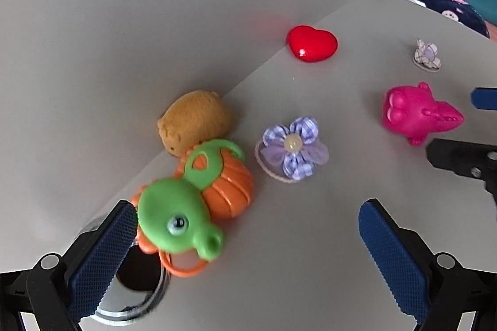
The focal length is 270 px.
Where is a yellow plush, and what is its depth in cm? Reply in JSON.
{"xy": [197, 117], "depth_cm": 15.9}
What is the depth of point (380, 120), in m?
0.20
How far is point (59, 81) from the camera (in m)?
0.10
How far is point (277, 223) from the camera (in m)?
0.15
